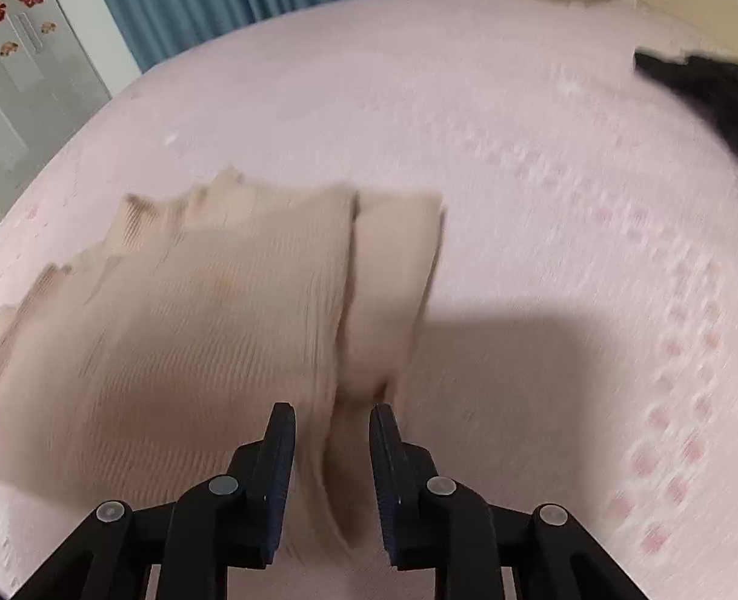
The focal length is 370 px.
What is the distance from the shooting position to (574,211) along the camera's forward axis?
0.753 ft

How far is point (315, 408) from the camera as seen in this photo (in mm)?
162

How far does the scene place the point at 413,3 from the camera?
0.808m

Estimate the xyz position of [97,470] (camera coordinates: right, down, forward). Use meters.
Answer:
(-0.145, 0.091, 0.146)

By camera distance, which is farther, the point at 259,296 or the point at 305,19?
the point at 305,19

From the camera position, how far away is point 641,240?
0.669ft

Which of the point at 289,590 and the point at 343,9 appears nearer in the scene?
the point at 289,590

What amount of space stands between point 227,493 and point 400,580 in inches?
3.82

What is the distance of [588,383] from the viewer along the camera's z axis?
0.158 metres

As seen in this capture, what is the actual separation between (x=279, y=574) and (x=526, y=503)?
111 mm

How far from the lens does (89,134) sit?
0.725 meters

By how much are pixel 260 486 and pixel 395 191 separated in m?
0.236

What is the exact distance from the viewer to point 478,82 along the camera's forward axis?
0.381 metres

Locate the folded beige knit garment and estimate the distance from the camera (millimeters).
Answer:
(203, 333), 196 millimeters

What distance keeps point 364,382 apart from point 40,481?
0.225m

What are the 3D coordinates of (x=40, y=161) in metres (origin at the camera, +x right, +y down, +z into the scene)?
(-1.656, -0.761, 1.261)

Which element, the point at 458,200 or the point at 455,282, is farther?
the point at 458,200

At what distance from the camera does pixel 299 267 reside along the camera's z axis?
219 millimetres

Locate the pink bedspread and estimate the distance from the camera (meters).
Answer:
[537, 180], 0.254 meters
